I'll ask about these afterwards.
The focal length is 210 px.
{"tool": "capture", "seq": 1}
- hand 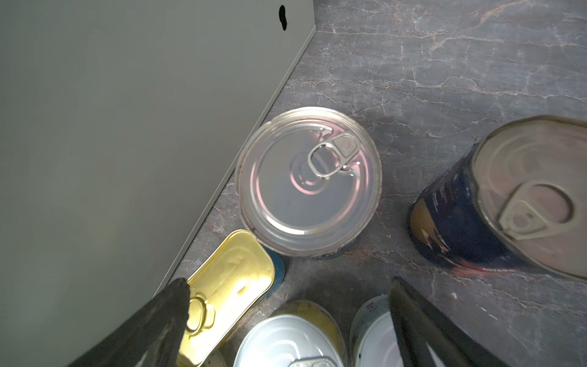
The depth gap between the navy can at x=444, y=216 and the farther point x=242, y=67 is 83 millimeters.
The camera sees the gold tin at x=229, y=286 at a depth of 167 millimeters.
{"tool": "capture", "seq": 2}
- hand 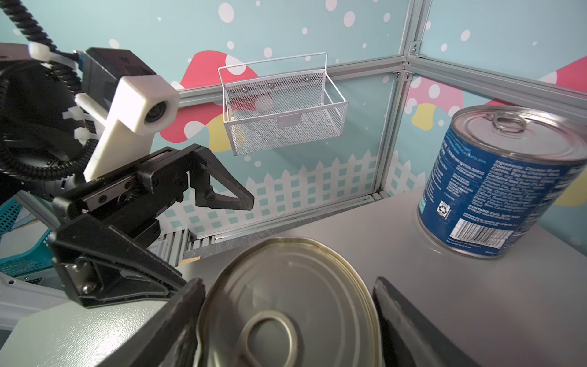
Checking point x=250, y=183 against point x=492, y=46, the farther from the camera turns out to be point x=250, y=183.
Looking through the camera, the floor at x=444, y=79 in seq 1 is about 241 millimeters away.
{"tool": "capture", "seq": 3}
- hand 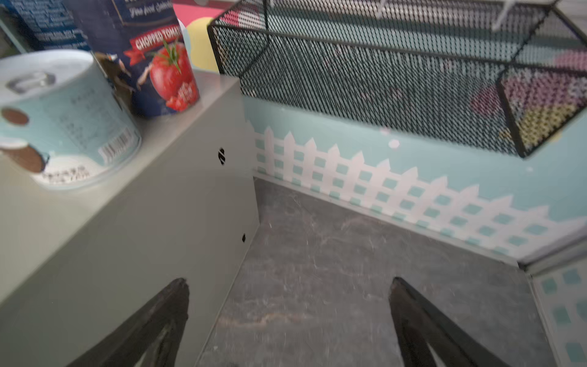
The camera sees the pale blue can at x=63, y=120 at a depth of 125 millimeters.
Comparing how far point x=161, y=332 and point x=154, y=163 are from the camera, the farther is point x=154, y=163.
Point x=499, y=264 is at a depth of 481 millimeters.
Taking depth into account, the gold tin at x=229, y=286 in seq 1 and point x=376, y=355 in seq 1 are 112 millimeters apart.
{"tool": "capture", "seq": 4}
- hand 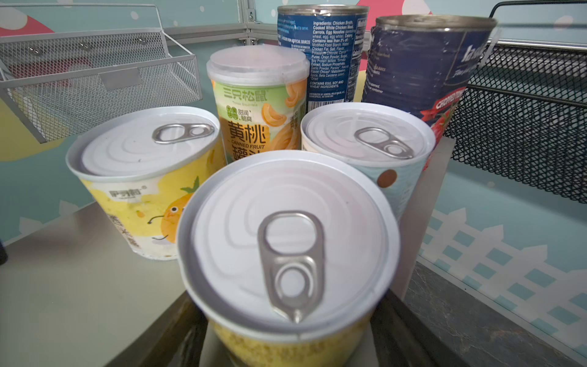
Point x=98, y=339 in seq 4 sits 97 millimeters from the camera.
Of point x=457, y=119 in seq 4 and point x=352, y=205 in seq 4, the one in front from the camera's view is point x=352, y=205 in seq 4.
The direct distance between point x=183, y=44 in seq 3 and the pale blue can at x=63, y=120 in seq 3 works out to 112 millimeters.
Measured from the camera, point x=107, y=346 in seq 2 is 175 millimeters away.
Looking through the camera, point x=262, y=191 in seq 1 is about 123 millimeters away.
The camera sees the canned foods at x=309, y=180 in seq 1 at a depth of 122 millimeters.
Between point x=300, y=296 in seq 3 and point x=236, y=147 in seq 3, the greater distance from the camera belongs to point x=300, y=296 in seq 3.
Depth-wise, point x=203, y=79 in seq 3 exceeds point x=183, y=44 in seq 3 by 73 millimeters.
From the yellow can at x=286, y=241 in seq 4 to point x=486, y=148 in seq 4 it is 270 millimeters.
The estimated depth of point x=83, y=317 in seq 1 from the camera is 161 millimeters.
